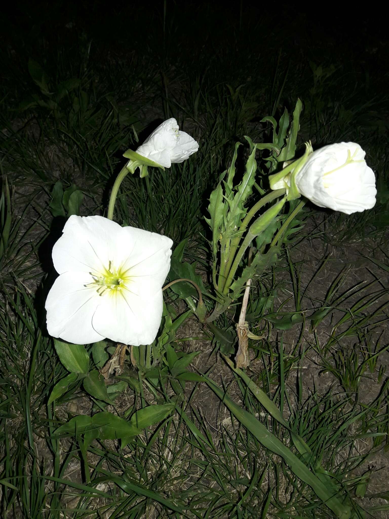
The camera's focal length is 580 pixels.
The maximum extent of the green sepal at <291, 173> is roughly 3.2 cm.
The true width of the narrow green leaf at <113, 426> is 1.8 cm.
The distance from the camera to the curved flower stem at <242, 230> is 40.2 cm.
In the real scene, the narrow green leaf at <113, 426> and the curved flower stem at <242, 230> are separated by 17.1 cm, point to point.
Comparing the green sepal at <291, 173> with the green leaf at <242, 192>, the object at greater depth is the green leaf.
